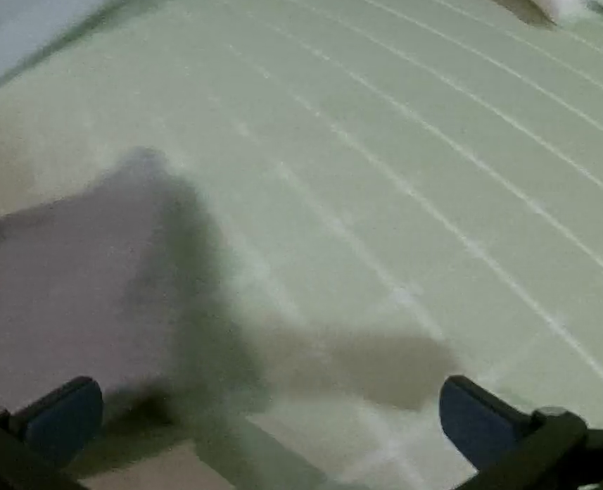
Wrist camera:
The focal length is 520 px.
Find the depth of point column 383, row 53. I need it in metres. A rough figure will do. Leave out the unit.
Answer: 0.31
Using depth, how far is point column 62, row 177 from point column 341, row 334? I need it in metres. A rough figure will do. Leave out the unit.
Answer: 0.20
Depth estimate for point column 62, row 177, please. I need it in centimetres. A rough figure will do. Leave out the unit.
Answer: 28
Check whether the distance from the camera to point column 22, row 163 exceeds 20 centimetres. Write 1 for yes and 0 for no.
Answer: 1
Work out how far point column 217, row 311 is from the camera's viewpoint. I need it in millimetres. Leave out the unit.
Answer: 205
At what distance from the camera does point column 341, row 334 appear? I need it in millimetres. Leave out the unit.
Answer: 189
